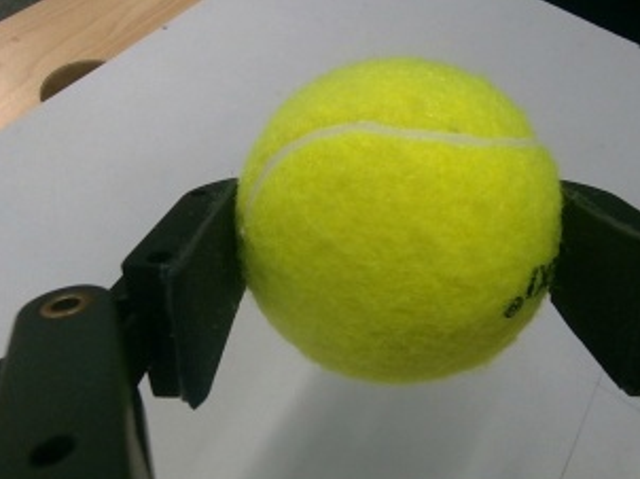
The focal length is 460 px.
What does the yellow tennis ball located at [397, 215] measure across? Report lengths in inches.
about 2.6 in

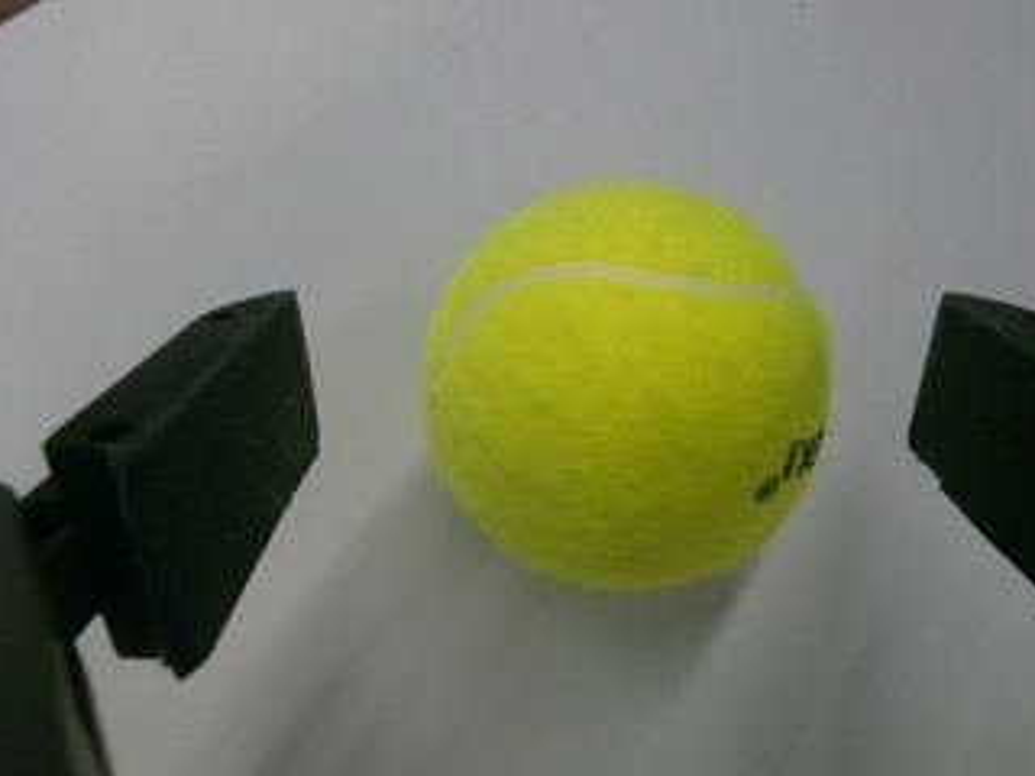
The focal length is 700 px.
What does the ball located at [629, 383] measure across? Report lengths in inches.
about 2.3 in

